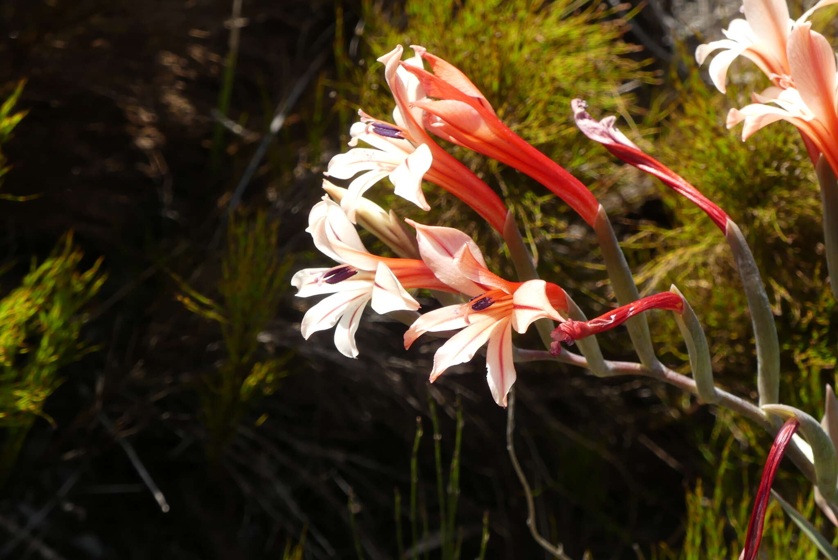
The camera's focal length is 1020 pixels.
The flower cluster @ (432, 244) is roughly 7.0 centimetres across.
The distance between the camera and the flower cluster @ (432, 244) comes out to 18.0 centimetres.
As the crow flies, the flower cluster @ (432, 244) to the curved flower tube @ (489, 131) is 3.1 centimetres.
